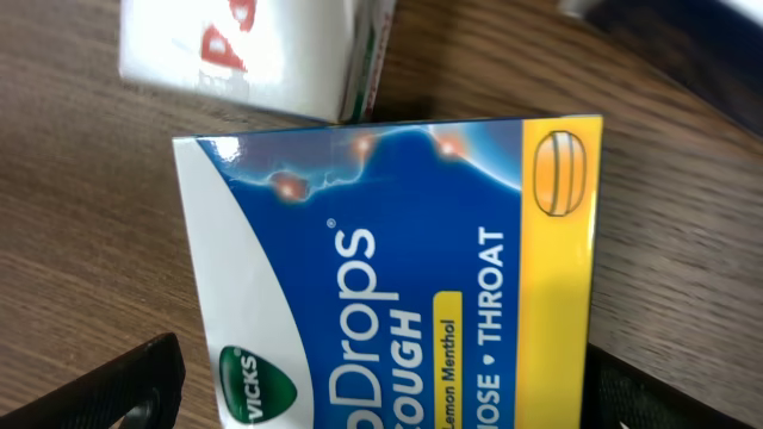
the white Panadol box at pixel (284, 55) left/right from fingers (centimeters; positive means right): -1.7
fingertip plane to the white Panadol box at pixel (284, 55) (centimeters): 0.6
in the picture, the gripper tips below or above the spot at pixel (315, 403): above
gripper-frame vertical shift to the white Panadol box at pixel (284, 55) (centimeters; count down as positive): -6.8
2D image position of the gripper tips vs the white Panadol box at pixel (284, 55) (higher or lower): lower
